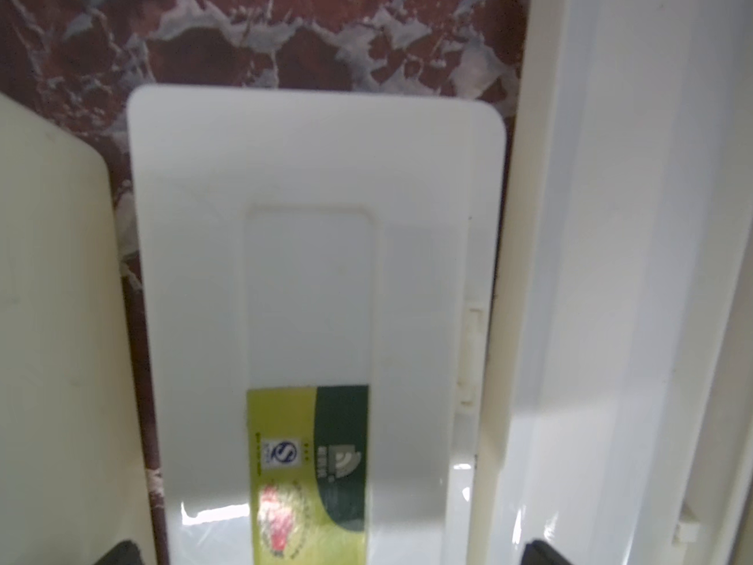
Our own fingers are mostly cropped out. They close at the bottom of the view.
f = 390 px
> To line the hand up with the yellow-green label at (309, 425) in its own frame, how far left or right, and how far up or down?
left: 0.2 in, then up: 1.1 in
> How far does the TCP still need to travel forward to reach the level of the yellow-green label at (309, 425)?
0.6 in
